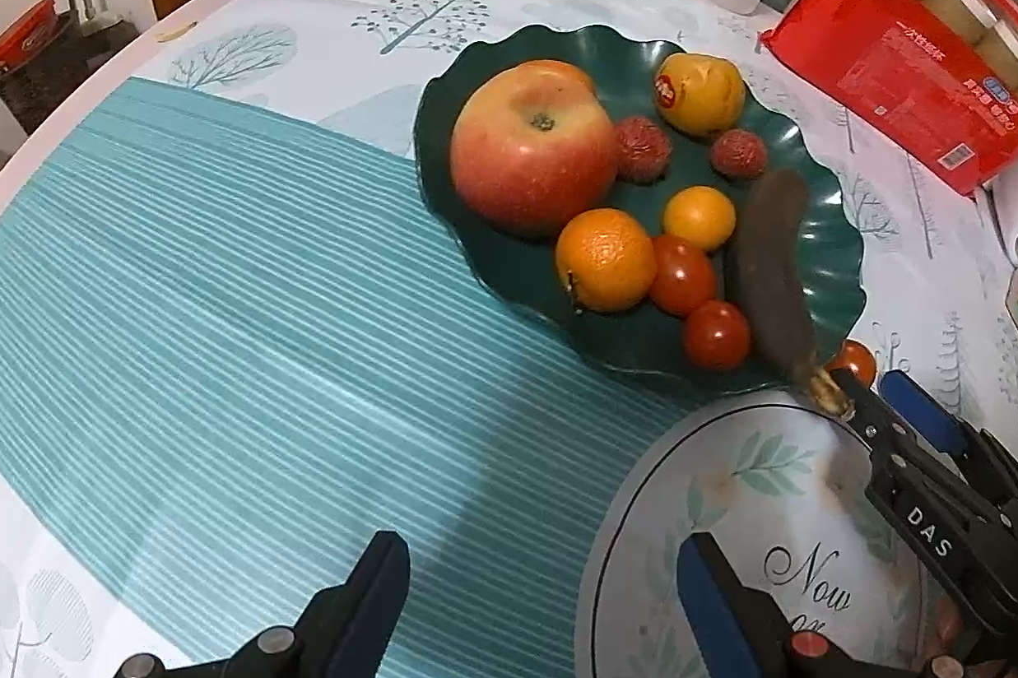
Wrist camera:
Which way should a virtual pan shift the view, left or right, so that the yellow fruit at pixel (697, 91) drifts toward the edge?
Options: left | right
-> left
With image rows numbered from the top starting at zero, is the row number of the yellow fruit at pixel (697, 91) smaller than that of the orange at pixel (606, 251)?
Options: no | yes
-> yes
